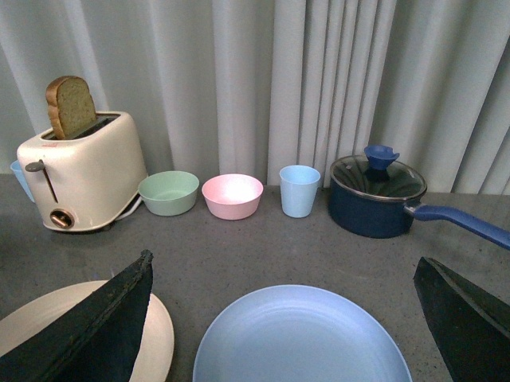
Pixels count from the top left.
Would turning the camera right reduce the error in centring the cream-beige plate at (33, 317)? no
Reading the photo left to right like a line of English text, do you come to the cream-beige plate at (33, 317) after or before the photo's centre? before
